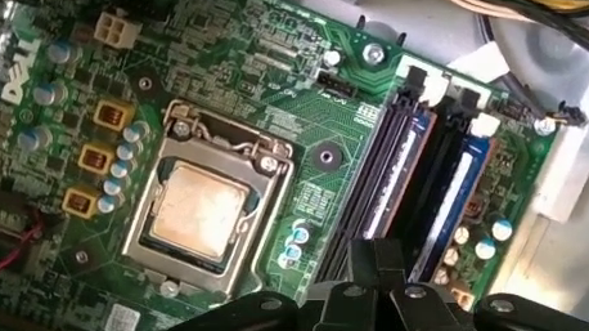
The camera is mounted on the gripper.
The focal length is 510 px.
A grasp on the processor socket requires a jaw opening of about 51 mm.
The longest measurement of the processor socket is around 71 mm.
The depth of the processor socket is 197 mm.
